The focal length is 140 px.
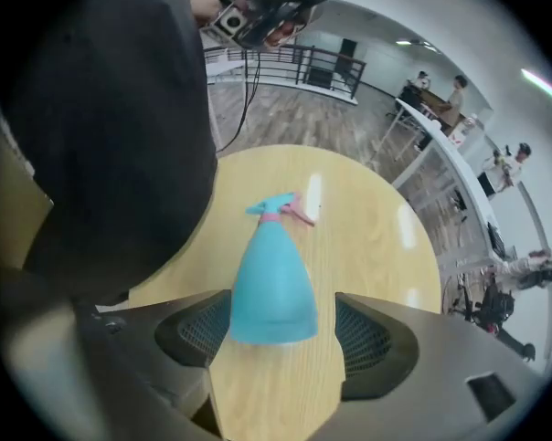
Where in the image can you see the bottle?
(270, 272)

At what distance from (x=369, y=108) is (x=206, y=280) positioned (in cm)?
494.2

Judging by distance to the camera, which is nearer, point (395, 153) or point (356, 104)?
point (395, 153)

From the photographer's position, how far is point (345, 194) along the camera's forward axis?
300 mm

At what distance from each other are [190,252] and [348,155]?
2.046m

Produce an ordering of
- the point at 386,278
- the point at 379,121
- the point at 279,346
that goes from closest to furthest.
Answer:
the point at 279,346, the point at 386,278, the point at 379,121

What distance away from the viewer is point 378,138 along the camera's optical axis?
6.555 ft

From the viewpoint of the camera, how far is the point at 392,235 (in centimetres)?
26.6

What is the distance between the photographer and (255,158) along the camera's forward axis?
330 millimetres

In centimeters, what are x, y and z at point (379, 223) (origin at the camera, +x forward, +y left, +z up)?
(27.6, -24.1, -0.5)

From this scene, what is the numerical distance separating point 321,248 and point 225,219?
0.190m

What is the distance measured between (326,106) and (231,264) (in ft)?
11.614

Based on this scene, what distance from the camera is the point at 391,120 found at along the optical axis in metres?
2.626

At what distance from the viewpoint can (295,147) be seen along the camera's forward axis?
358 millimetres

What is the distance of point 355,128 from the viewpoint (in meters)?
2.054

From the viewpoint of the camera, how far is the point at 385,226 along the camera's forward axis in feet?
0.896

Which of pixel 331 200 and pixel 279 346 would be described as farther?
pixel 331 200

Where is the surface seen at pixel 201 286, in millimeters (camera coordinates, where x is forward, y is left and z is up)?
(205, 127, -111)
